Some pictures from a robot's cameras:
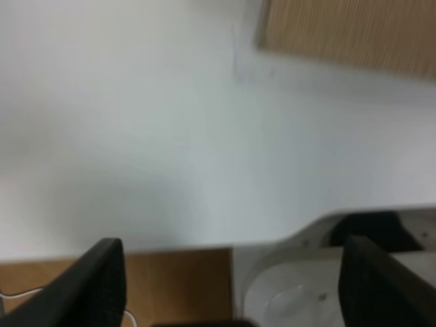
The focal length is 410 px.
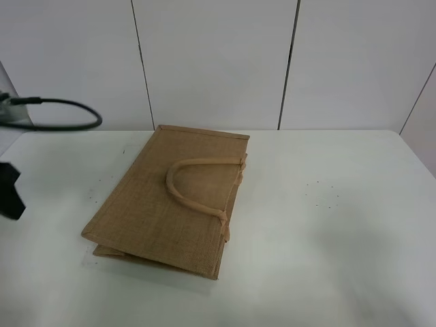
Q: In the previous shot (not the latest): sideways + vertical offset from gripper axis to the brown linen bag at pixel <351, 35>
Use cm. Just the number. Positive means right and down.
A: 9.4, -4.4
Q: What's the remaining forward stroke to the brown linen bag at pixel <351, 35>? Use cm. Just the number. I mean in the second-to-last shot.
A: 22.1
